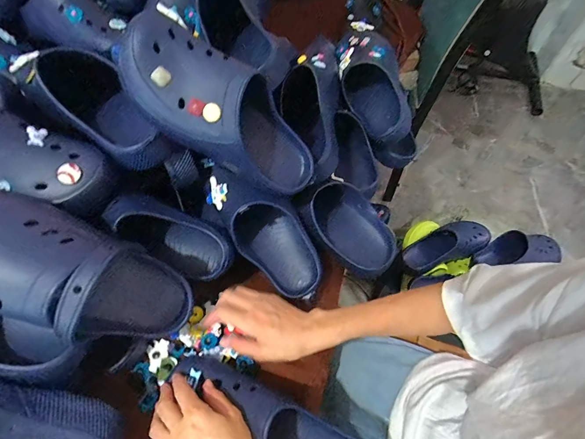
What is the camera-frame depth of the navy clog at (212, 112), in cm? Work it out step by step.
Opposite edges: (113, 47), (313, 166)
True size across the line of sight ≈ 29.4 cm
Apparent size = sqrt((313 - 113)^2 + (166 - 47)^2) = 233 px
Focal length ≈ 320 px
Distance from the camera = focal length * true size / apparent size = 320 * 29.4 / 233 = 40.4 cm
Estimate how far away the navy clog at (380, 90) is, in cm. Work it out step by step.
Opposite edges: (356, 30), (395, 168)
True size across the line of sight ≈ 27.9 cm
Apparent size = sqrt((395 - 356)^2 + (168 - 30)^2) = 143 px
Distance from the camera = focal length * true size / apparent size = 320 * 27.9 / 143 = 62.4 cm
